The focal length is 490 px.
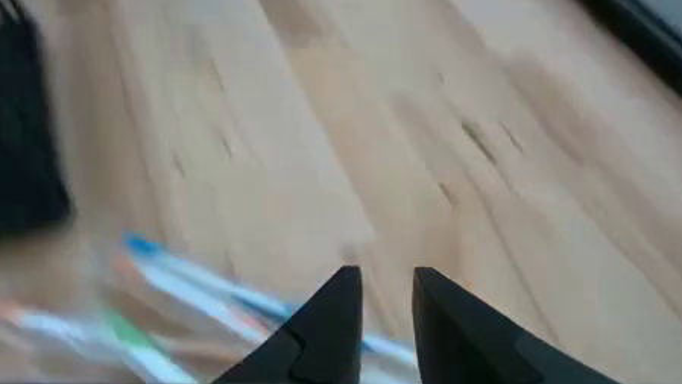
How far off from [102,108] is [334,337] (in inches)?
10.15

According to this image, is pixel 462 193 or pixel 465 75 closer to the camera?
pixel 462 193

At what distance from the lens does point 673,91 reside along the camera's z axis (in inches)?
12.66

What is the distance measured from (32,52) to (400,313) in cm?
26.4

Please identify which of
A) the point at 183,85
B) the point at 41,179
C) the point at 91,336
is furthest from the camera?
the point at 183,85

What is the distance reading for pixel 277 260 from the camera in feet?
0.762

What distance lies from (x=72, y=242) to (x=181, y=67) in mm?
127

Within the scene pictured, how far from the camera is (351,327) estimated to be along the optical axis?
0.245 ft

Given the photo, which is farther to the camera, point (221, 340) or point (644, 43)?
point (644, 43)

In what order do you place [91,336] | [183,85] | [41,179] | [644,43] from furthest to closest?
[644,43], [183,85], [41,179], [91,336]

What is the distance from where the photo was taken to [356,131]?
0.927ft

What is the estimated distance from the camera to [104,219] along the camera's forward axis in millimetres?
238

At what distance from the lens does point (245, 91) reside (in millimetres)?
295

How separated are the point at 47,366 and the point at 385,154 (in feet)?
0.613

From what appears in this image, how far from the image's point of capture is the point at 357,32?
334 mm

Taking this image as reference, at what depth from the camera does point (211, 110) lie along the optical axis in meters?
0.285

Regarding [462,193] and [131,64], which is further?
[131,64]

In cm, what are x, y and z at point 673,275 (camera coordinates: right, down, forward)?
(16.4, 4.1, 24.1)

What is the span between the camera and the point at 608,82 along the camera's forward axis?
1.056ft

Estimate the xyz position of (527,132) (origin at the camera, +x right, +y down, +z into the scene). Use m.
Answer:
(0.110, -0.035, 0.291)

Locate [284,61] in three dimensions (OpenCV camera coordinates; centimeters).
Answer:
(-3.6, -8.2, 31.3)

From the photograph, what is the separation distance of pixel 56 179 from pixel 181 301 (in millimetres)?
91

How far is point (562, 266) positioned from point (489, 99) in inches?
4.52
